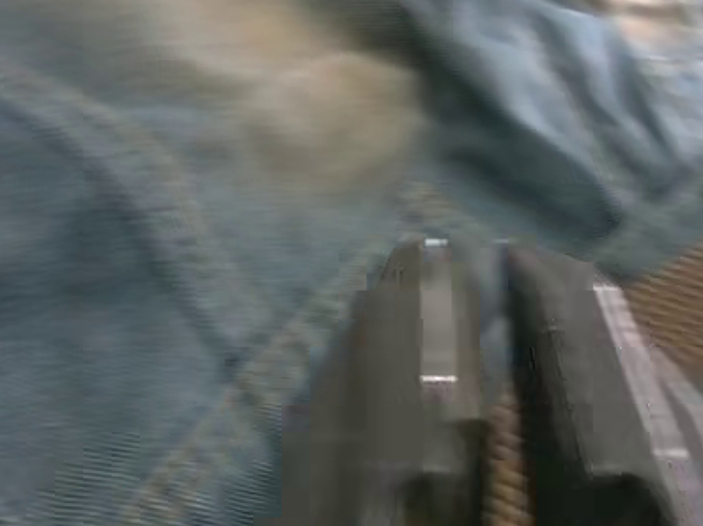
From the viewpoint of this photo, the point at (633, 22) is 10 inches away.
Of the two, the point at (686, 425) and the point at (418, 197), the farther is the point at (418, 197).
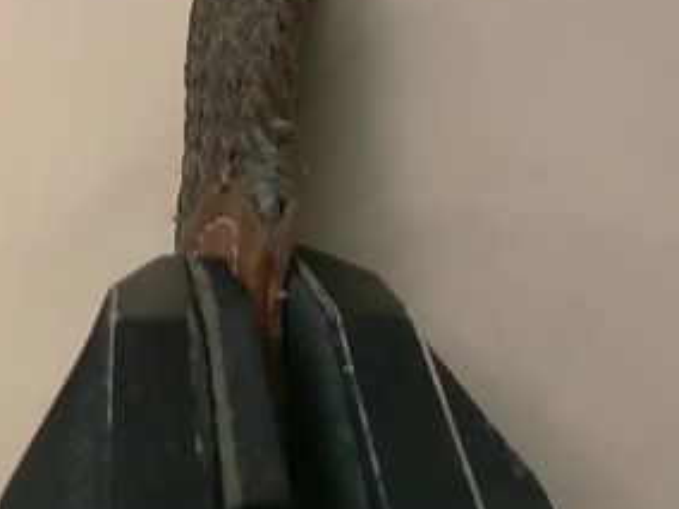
From the viewpoint of this photo, the point at (570, 276) is 4 inches away.
Of the two, the point at (491, 505) and the point at (355, 173), the farther is the point at (355, 173).
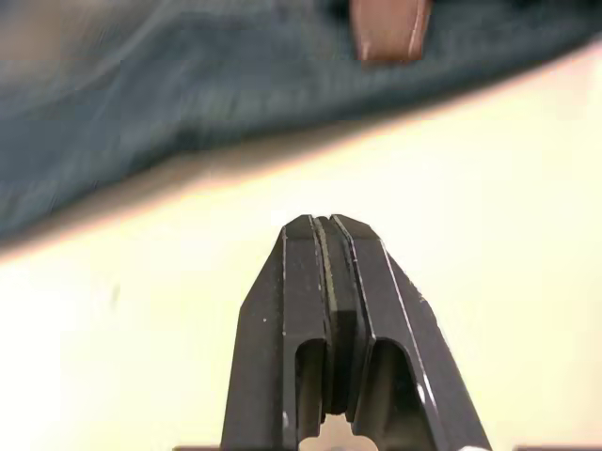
From the viewpoint of this photo, the point at (332, 266) is 3 inches away.
Of the two, the point at (213, 194) and the point at (313, 282), the farther is the point at (213, 194).
